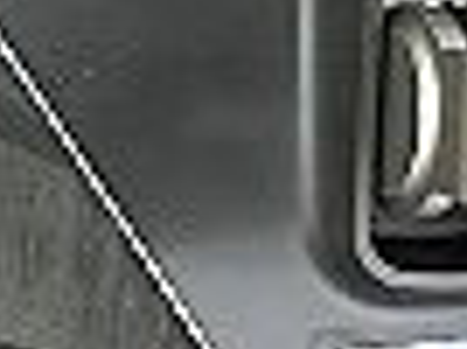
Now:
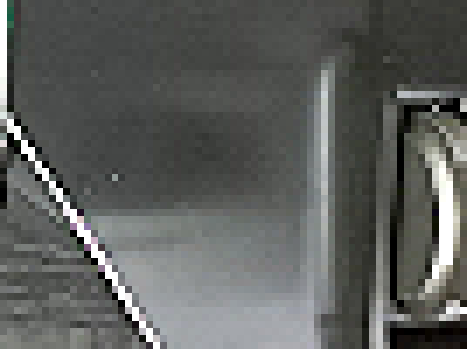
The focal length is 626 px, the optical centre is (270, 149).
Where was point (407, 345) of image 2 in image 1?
[395, 251]
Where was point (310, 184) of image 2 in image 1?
[293, 84]
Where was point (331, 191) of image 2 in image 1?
[314, 91]
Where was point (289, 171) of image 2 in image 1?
[271, 70]
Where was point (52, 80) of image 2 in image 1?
out of view
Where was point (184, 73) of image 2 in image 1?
out of view
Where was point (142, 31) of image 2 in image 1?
out of view
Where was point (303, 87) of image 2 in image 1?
out of view
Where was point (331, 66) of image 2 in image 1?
out of view
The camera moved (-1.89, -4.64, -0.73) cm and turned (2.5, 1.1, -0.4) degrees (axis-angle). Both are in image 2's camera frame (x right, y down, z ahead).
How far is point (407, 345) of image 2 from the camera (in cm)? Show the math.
Same point in image 1: (395, 251)
Lens distortion: small
Corrected for the turn = (395, 251) rotated by (-2.5, -1.1, 0.4) degrees = (383, 280)
Shift in y = 280 - 345 = -65 px
Pixels from centre = 280 - 149 = 131 px
Depth = (focal length · move down - pixels from centre · move ahead) / shift = (626 · (-4.64) - 131 · (-0.73)) / (-65) = (-2904.64 - (-95.63)) / (-65) = -2809.01 / (-65) = 43.2 cm
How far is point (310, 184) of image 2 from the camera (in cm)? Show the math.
Same point in image 1: (293, 84)
Lens distortion: small
Corrected for the turn = (293, 84) rotated by (-2.5, -1.1, 0.4) degrees = (281, 112)
Shift in y = 112 - 184 = -72 px
Pixels from centre = 112 - 149 = -37 px
Depth = (focal length · move down - pixels from centre · move ahead) / shift = (626 · (-4.64) - (-37) · (-0.73)) / (-72) = (-2904.64 - 27.01) / (-72) = -2931.65 / (-72) = 40.7 cm
